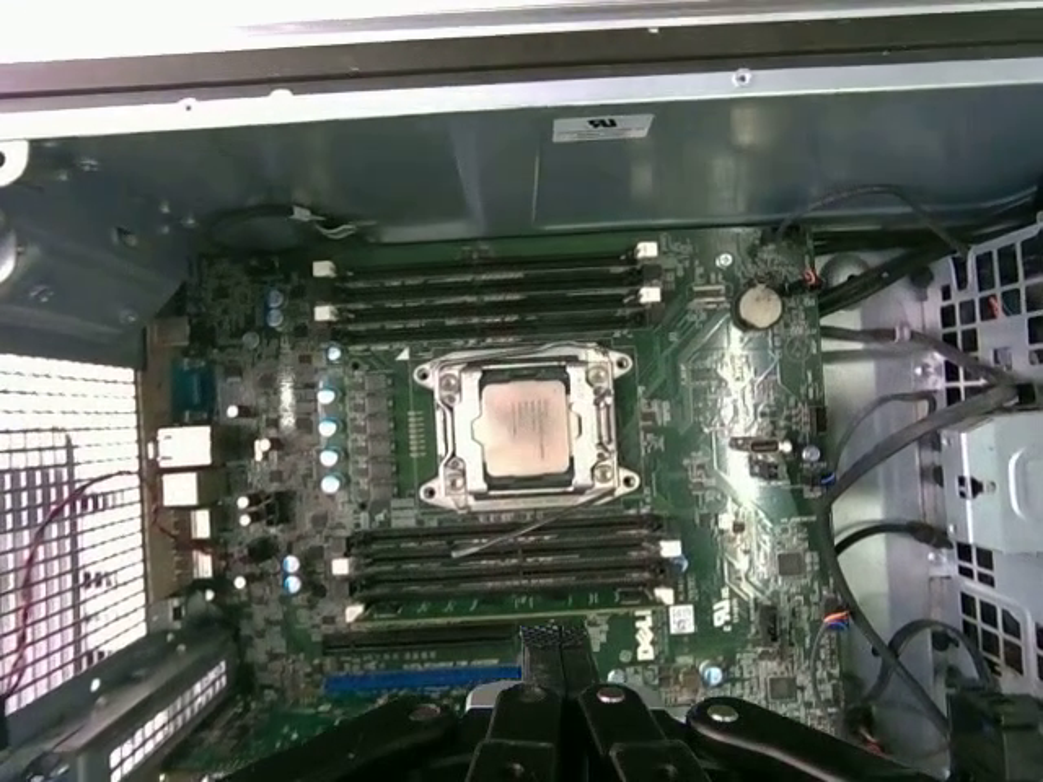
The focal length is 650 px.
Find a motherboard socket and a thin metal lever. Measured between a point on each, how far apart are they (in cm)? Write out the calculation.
Motherboard socket: pixel (437, 377), depth ≈ 30.2 cm
Thin metal lever: pixel (540, 525), depth ≈ 30.2 cm
Gap across the image ≈ 8.4 cm
Depth gap = 30.2 - 30.2 = 0.0 cm
Distance = sqrt(gap across the image^2 + depth gap^2) = sqrt(8.4^2 + 0.0^2) = 8.4 cm
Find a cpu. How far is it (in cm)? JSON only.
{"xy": [523, 426], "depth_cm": 29.8}
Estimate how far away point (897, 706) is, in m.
0.299
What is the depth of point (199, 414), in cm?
30.2
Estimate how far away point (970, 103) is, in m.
0.172
